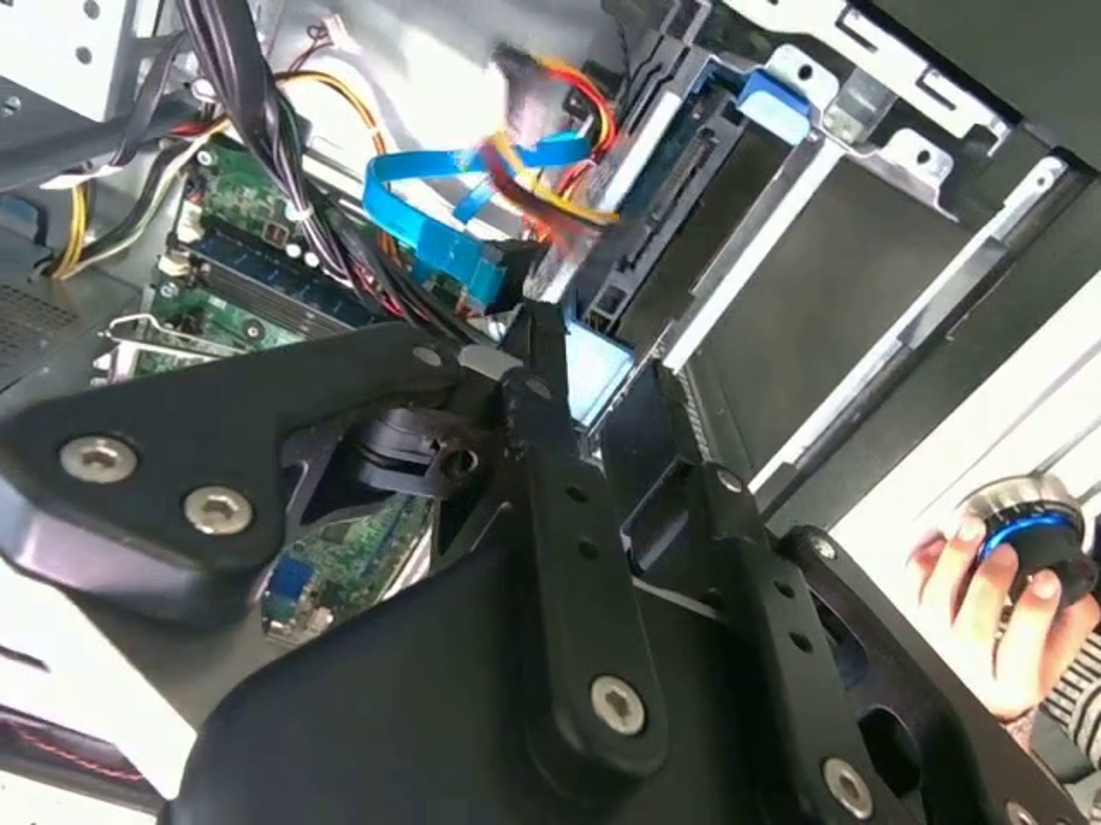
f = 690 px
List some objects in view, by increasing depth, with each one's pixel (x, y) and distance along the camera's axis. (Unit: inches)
black cable bundle: [222, 33]; 7.1 in
black cable bundle: [152, 90]; 8.7 in
black RAM module: [245, 272]; 12.0 in
green motherboard: [331, 574]; 17.1 in

